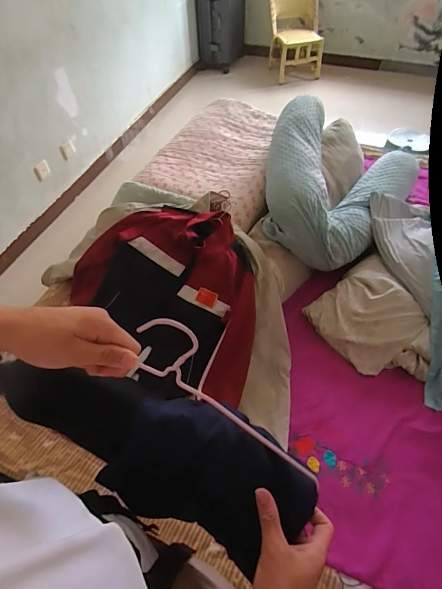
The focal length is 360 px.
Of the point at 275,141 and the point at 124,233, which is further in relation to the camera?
the point at 275,141

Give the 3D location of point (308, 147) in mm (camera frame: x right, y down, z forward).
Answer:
(316, -531, 1289)

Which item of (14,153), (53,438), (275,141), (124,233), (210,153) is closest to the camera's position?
(53,438)

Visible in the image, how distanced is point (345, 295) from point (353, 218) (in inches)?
11.17

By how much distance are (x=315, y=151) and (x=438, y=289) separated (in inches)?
25.19

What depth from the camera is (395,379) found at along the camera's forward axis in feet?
3.523

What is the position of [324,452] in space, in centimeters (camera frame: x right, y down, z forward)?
(27.7, 42.4, 95.7)

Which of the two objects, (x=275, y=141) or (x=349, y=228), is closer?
(x=349, y=228)

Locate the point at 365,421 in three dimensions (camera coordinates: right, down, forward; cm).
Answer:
(40.5, 35.5, 99.4)

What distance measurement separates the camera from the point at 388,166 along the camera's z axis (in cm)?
142.3

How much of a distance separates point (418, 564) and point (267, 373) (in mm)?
558

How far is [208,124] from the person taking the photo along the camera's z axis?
5.651ft

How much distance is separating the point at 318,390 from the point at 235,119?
52.25 inches

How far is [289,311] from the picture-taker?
4.013 feet

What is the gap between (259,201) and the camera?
4.459 ft

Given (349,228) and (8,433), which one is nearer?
(8,433)

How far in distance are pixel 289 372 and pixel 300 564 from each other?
69.9 centimetres

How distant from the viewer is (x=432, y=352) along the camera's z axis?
1.059m

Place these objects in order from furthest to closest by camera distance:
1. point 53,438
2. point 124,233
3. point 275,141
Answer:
point 275,141 → point 124,233 → point 53,438

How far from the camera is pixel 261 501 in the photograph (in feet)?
1.334

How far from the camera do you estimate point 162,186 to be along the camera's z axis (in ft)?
4.669

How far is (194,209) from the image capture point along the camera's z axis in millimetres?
1211

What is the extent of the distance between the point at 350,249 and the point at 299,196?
24.2cm
